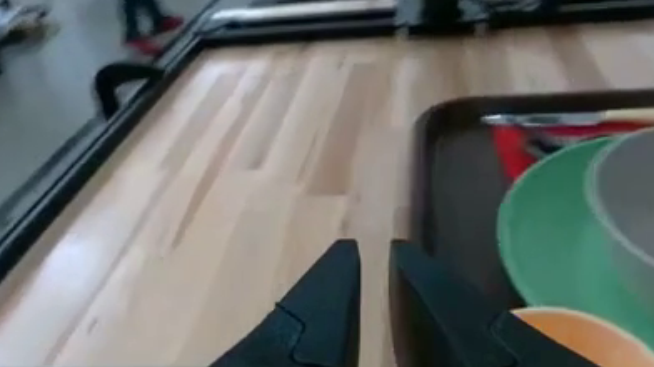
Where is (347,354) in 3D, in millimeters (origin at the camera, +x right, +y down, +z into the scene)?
(3, 22, 71)

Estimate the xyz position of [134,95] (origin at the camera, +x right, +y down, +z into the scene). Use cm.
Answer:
(-25.0, -11.4, 70.0)

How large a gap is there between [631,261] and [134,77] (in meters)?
0.639

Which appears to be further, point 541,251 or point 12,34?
point 12,34

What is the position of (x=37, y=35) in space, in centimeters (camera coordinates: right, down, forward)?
(-212.1, -108.3, 393.2)

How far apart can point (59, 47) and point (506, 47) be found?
12.425ft

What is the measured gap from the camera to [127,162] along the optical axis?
593 millimetres

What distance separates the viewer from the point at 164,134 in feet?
2.078

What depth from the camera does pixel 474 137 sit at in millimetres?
538

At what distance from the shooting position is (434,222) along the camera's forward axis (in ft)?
1.447

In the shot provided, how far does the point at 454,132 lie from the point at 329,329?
19.75 inches

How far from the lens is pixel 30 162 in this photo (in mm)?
2430

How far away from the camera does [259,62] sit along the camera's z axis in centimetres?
77.4

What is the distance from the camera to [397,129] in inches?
22.55

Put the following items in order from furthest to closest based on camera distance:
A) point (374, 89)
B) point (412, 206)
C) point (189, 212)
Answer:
point (374, 89), point (189, 212), point (412, 206)

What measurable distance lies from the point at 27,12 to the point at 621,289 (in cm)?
446.1

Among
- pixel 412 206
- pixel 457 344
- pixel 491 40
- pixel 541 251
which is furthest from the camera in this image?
pixel 491 40

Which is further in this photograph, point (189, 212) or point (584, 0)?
point (584, 0)

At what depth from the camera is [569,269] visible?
373 mm

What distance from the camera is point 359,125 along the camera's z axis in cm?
59.1

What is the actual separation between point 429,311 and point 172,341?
1.099 ft

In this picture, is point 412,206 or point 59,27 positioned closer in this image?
point 412,206

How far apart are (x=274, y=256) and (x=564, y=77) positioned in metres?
0.404
